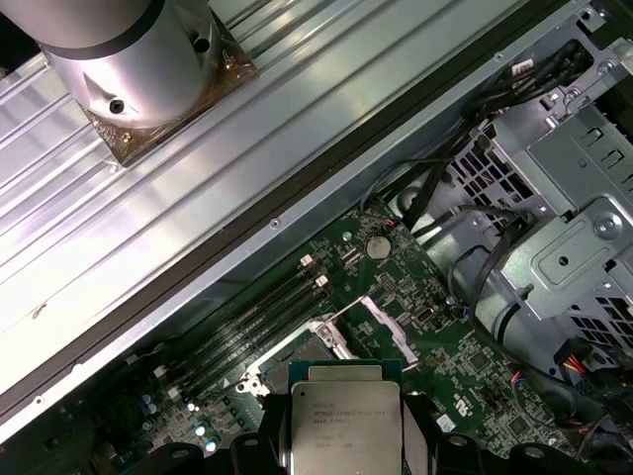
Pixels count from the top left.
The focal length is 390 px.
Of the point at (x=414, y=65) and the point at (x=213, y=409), the point at (x=213, y=409) is higher.
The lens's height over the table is 350 mm.
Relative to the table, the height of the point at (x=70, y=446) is 89 mm.
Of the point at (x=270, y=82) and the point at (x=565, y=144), the point at (x=270, y=82) is lower.
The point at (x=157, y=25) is 95 mm above the table.
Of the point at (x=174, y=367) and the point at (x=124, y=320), the point at (x=124, y=320) is higher.
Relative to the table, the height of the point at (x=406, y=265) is 17 mm.
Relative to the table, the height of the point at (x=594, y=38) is 158 mm.
